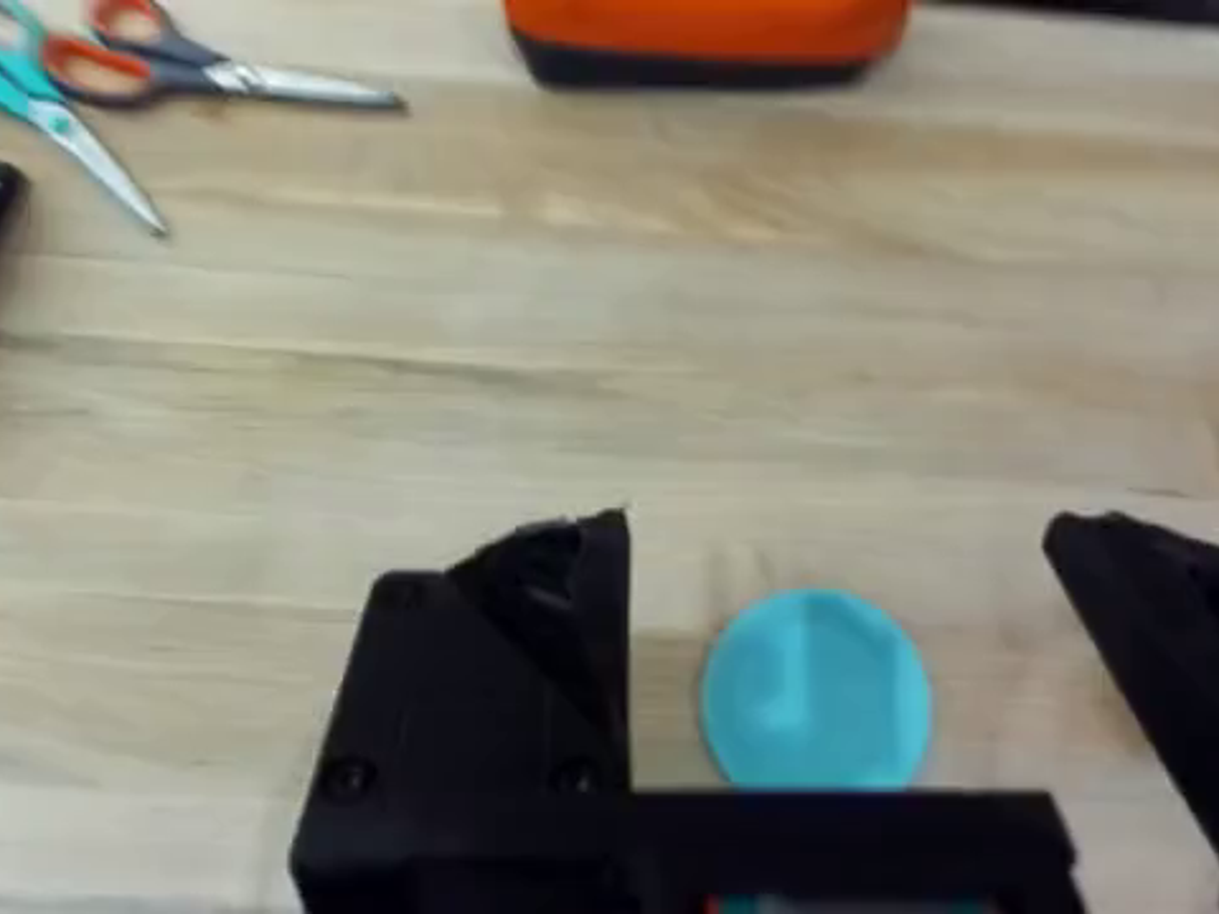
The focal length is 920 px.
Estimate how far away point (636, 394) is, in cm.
50.9
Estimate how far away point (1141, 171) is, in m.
0.56
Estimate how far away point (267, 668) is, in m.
0.46
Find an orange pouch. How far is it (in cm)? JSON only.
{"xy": [595, 41], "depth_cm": 52.7}
